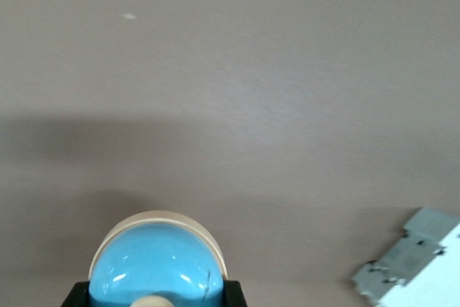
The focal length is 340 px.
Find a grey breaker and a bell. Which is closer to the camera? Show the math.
Grey breaker: pixel (417, 286), depth ≈ 21.6 cm
Bell: pixel (158, 306), depth ≈ 12.7 cm
Comparison: 12.7 < 21.6
Answer: bell
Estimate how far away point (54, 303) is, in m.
0.249
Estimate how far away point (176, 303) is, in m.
0.130
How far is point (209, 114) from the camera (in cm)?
23.3
